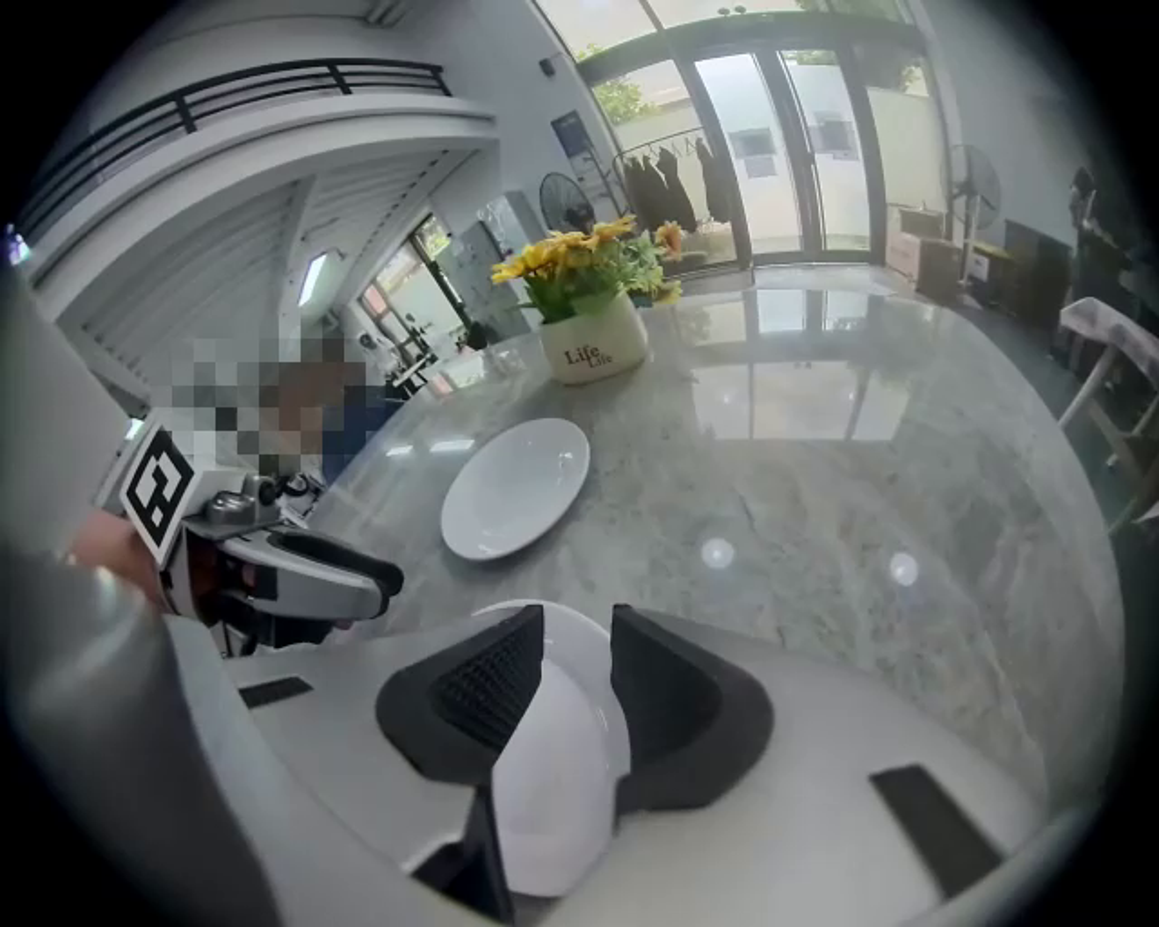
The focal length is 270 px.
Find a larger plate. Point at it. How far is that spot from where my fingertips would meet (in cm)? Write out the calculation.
Where the fingertips would meet: pixel (564, 594), depth ≈ 10.7 cm
Larger plate: pixel (518, 486), depth ≈ 23.8 cm
Forward = object depth - fingertip depth = 23.8 - 10.7 = 13.1 cm
Right of the fingertips ≈ -4.9 cm
Down from the fingertips ≈ -3.7 cm
Distance = √(forward² + right² + down²) = √(13.1² + (-4.9)² + (-3.7)²) = 14.5 cm
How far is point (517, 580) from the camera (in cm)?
17.5
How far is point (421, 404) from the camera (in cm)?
60.7
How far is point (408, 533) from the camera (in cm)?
26.6
